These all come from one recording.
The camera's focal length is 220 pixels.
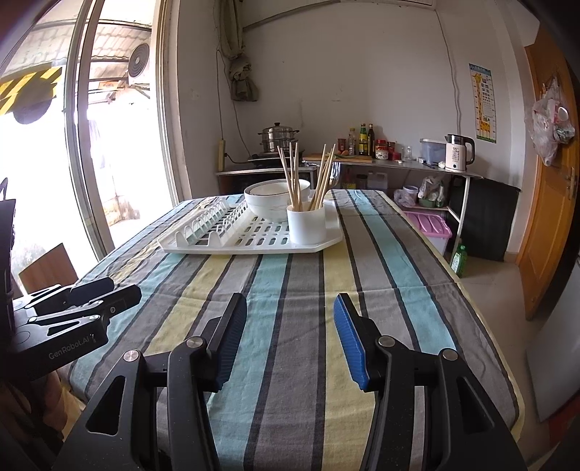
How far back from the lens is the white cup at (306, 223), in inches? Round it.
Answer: 15 in
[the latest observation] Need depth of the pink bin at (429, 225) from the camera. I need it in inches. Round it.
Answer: 51 in
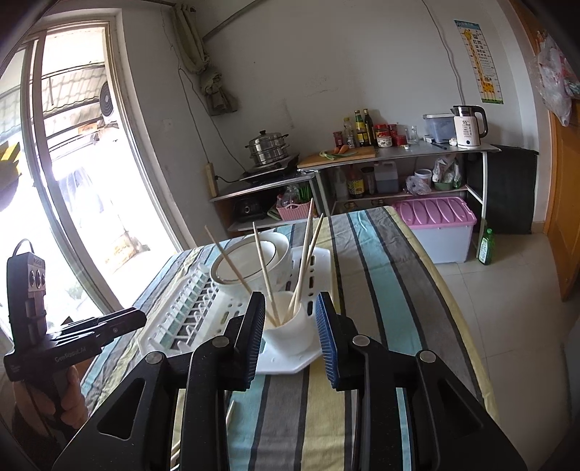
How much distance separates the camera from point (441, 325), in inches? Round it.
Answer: 9 in
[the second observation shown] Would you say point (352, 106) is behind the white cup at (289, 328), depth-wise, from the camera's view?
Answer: yes
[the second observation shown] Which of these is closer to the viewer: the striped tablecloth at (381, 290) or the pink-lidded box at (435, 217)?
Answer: the striped tablecloth
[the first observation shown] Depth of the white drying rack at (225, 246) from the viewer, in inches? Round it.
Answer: 16 in
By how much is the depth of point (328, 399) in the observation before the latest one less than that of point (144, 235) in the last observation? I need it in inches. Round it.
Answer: 107 in
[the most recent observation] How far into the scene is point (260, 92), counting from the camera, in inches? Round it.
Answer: 55 in
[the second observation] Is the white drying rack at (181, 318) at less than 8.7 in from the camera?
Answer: no
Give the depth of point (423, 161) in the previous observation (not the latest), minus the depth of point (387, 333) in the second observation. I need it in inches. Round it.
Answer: 41 in
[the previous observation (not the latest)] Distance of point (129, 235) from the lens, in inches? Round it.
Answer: 95 in
